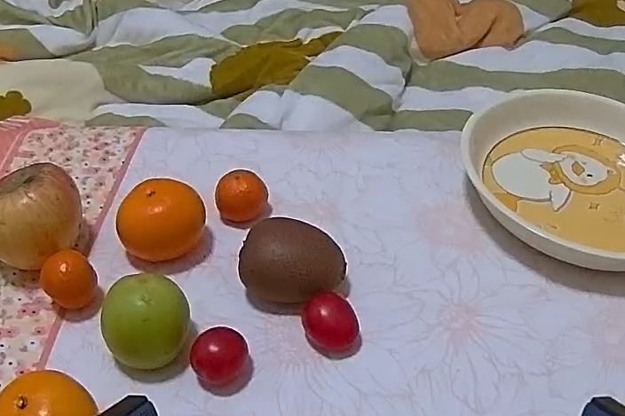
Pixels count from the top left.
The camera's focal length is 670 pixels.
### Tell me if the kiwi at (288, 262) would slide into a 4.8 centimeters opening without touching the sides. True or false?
False.

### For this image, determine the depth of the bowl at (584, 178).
49.3 centimeters.

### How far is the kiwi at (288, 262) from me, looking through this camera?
38.1 centimeters.

